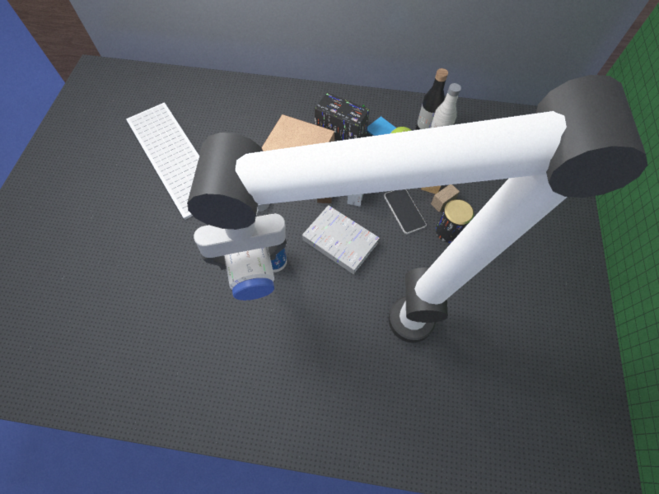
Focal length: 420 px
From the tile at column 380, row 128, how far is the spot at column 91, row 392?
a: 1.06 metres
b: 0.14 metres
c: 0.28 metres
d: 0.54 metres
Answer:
a
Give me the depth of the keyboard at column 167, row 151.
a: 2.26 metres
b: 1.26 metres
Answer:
b
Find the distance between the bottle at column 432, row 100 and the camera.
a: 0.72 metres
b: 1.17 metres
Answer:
b
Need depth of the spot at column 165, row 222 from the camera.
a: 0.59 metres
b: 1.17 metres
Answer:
b
